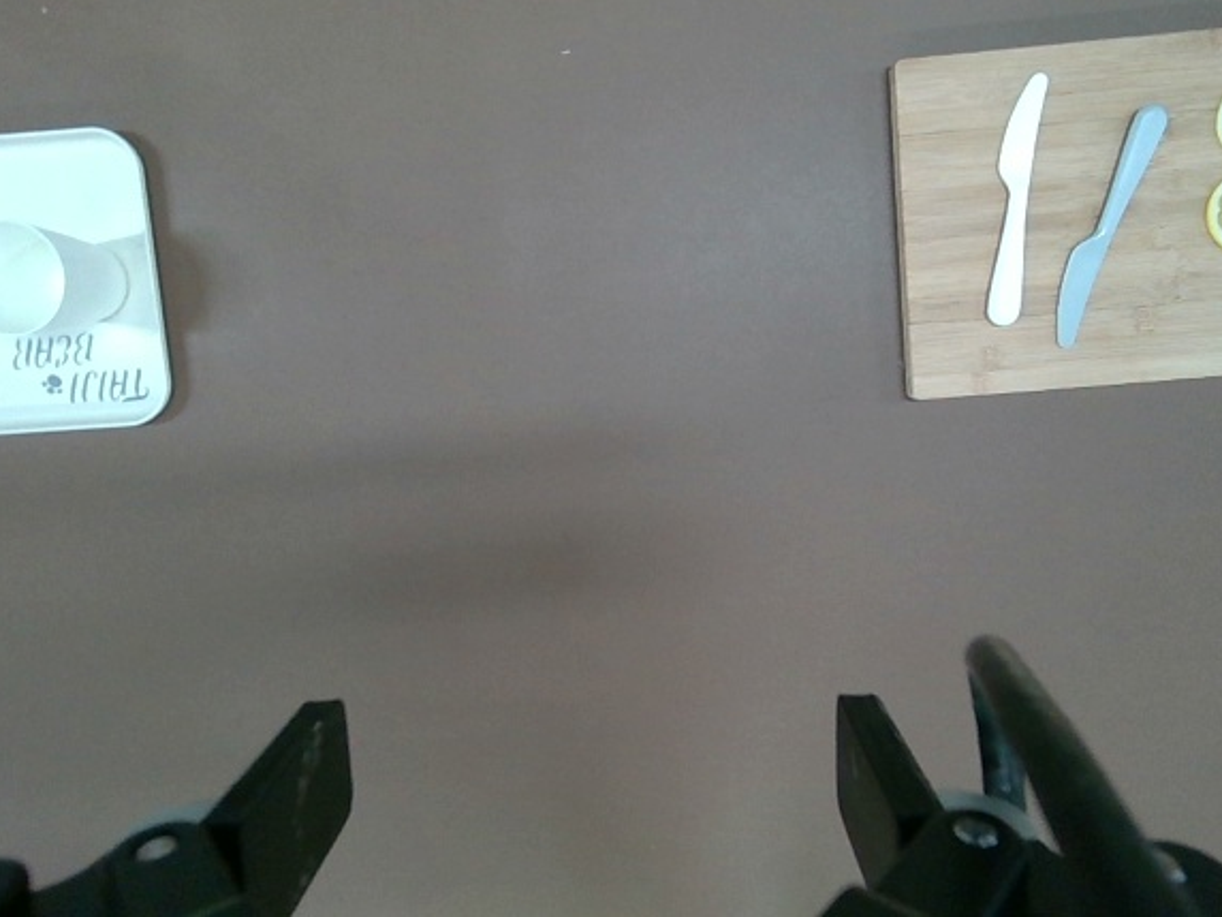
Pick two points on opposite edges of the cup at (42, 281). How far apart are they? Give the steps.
Physical size ≈ 6.8 cm
Edges: (42, 229), (42, 330)
Apparent size = 330 − 229 = 101 px
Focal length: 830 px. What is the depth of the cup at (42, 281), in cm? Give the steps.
Depth = focal length × physical size / apparent size = 830 × 6.8 / 101 = 55.9 cm
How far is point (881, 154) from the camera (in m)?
0.589
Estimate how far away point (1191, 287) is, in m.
0.584
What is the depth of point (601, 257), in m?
0.605
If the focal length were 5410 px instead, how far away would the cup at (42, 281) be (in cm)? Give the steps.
Depth = focal length × physical size / apparent size = 5410 × 6.8 / 101 = 364.2 cm
